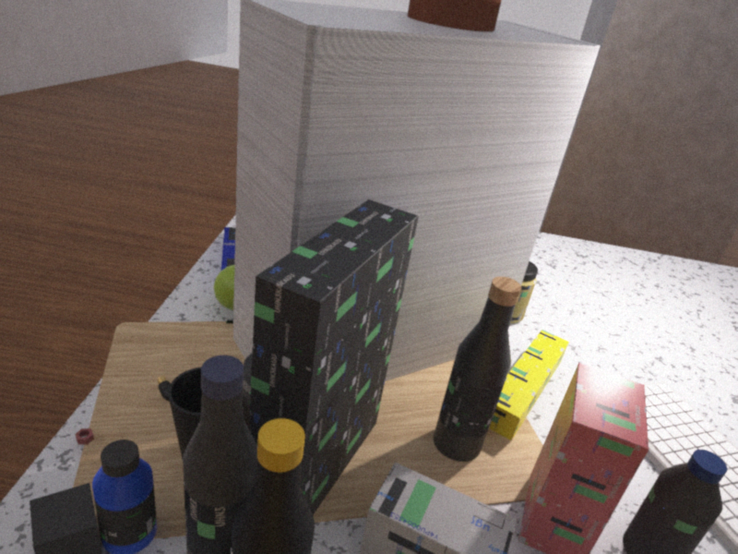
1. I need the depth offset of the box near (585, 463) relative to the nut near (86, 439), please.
about -3.9 in
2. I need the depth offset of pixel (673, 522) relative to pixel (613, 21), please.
about -59.7 in
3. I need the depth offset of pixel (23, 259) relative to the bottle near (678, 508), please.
about 57.1 in
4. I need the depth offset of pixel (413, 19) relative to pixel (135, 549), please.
about 4.0 in
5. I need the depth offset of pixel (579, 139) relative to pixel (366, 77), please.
about 69.5 in
